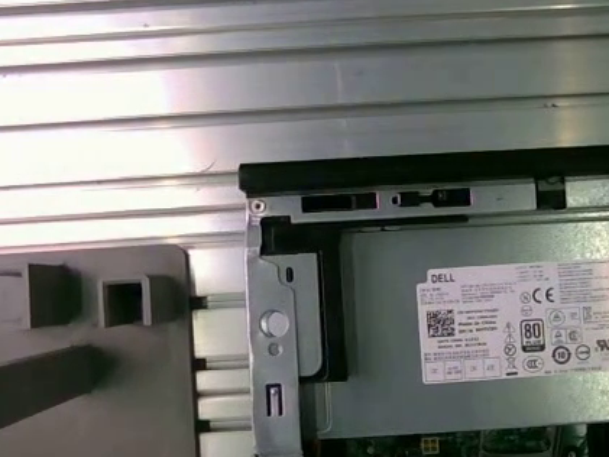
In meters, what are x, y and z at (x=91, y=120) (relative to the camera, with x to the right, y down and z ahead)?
(-0.140, -0.071, 0.396)

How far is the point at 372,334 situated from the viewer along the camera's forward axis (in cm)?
21.0

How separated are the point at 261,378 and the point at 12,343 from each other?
250 millimetres

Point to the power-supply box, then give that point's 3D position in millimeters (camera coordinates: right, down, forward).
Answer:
[384, 340], at (30, 42, 209)

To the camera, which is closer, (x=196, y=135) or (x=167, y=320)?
(x=167, y=320)

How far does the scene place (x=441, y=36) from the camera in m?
0.38

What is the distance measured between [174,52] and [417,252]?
0.841 ft

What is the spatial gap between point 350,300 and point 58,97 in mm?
283

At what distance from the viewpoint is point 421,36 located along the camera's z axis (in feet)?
1.25

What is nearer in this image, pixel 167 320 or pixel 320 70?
pixel 167 320

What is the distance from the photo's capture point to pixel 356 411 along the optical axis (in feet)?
0.68

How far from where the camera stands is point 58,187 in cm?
39.4

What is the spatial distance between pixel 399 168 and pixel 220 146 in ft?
0.67

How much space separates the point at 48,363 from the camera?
325mm

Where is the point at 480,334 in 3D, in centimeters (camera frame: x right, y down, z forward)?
(6.6, 4.0, 20.7)

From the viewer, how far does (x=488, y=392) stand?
0.673ft

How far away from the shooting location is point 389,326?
21.0 centimetres

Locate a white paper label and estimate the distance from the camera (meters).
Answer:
(524, 321), 0.206 meters

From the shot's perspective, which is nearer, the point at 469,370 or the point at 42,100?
the point at 469,370
